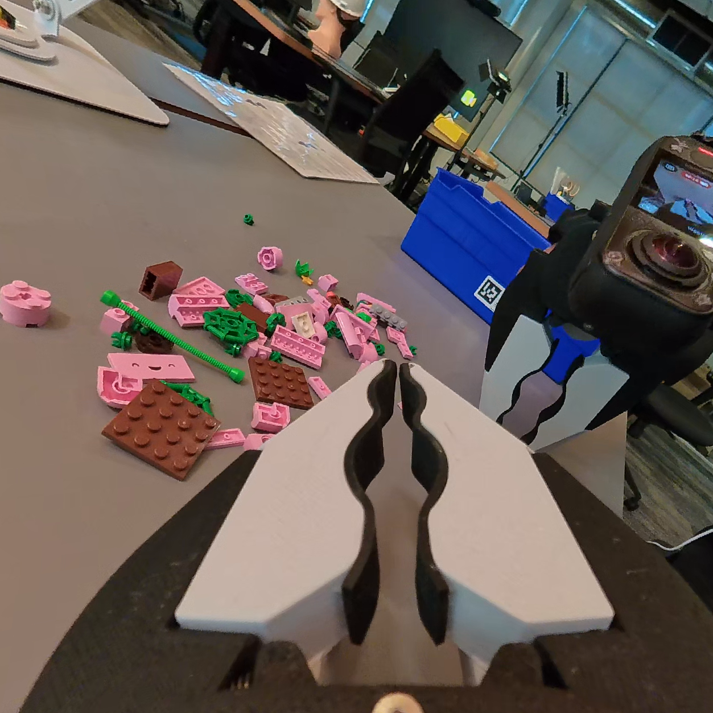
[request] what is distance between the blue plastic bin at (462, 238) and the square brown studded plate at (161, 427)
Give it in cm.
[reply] 45.3
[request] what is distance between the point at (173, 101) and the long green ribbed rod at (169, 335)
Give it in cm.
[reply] 42.1
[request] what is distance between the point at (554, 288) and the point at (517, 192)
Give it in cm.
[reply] 208.6
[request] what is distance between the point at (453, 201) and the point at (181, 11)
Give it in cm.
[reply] 541.1
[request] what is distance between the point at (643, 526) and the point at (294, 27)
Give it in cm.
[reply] 283.7
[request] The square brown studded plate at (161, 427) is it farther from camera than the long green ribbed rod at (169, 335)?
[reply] No
